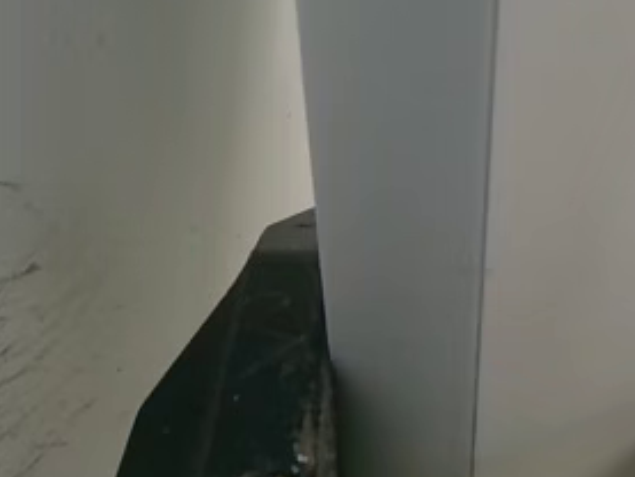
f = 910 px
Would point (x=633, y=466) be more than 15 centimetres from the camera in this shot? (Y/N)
N
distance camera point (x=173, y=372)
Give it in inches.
3
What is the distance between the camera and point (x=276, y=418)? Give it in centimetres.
6
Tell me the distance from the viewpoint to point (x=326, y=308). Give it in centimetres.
7
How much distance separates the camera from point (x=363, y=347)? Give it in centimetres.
6
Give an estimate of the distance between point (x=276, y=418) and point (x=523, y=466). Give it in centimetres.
2
